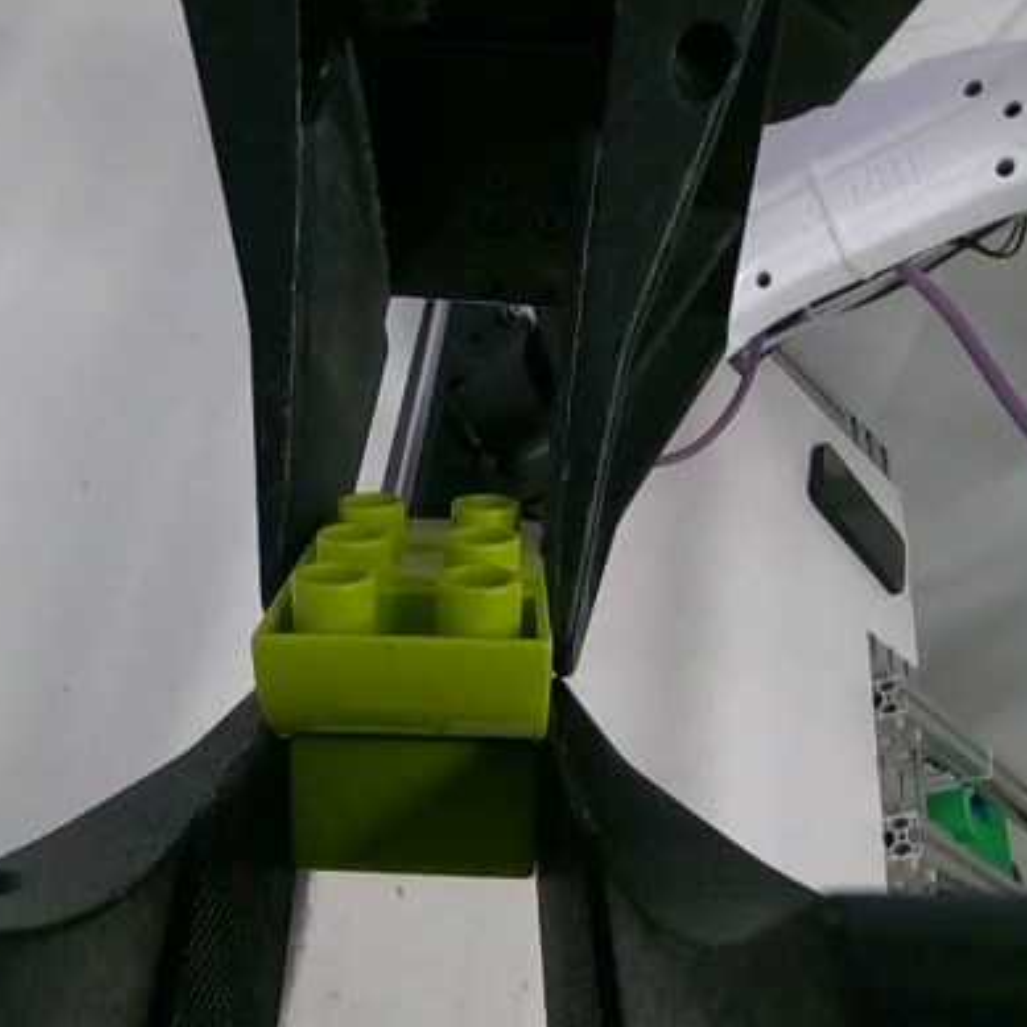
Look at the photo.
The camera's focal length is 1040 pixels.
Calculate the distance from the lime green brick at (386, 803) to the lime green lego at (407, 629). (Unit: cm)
About 2.0 cm.

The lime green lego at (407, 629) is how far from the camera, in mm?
About 120 mm.

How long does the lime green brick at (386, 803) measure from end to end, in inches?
About 1.1 in.

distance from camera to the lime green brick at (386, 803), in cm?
About 12.0 cm.

